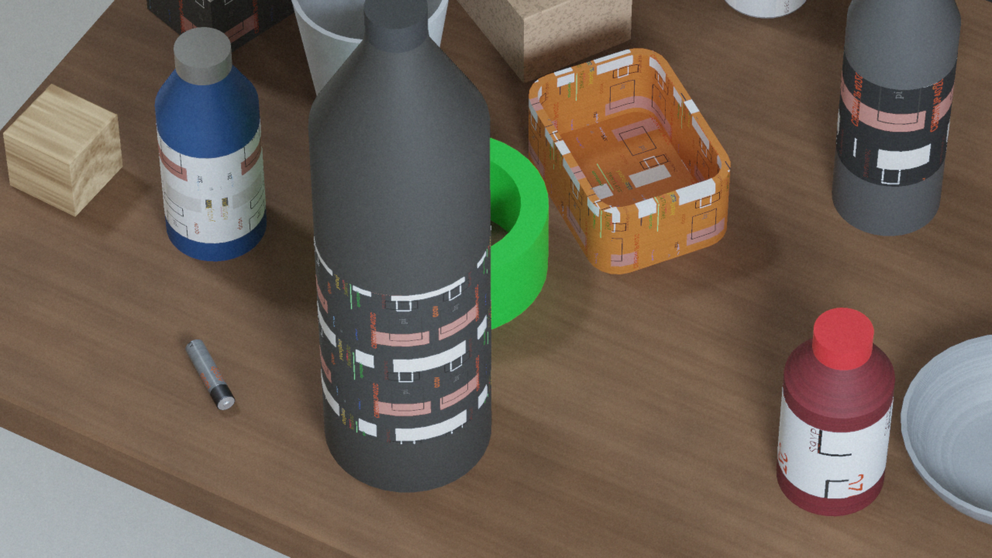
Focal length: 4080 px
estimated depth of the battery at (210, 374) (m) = 2.2
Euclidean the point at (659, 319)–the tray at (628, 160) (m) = 0.1
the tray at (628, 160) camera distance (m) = 2.3
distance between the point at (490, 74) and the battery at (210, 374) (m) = 0.3
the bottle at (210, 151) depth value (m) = 2.2
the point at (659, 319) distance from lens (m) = 2.2
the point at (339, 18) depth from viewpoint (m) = 2.3
